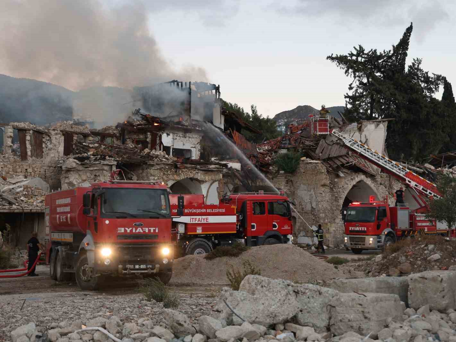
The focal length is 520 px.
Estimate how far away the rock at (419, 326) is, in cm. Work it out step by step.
Opposite edges: (410, 324), (431, 326)
True size ≈ 31.0 cm
Size in the image = √((431 - 410)² + (326 - 324)²) = 21 px
Depth = focal length · true size / size in the image = 520 · 31.0 / 21 = 767.6 cm
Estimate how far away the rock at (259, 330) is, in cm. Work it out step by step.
Opposite edges: (253, 323), (263, 335)
True size ≈ 22.2 cm
Size in the image = √((263 - 253)² + (335 - 323)²) = 16 px
Depth = focal length · true size / size in the image = 520 · 22.2 / 16 = 721.5 cm
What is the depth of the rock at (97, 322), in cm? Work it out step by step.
Opposite edges: (86, 321), (105, 322)
True size ≈ 27.8 cm
Size in the image = √((105 - 86)² + (322 - 321)²) = 19 px
Depth = focal length · true size / size in the image = 520 · 27.8 / 19 = 760.8 cm
